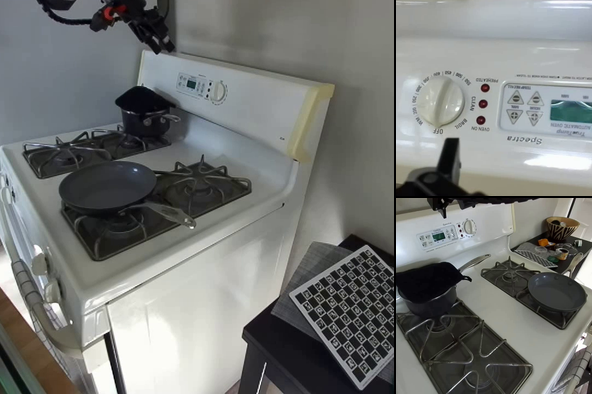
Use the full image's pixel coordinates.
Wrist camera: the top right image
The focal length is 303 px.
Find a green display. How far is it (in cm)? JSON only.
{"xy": [574, 112], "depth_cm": 29.5}
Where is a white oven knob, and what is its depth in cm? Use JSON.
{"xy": [441, 100], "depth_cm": 30.5}
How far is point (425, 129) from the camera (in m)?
0.318
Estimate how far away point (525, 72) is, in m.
0.313
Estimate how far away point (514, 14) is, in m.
0.424
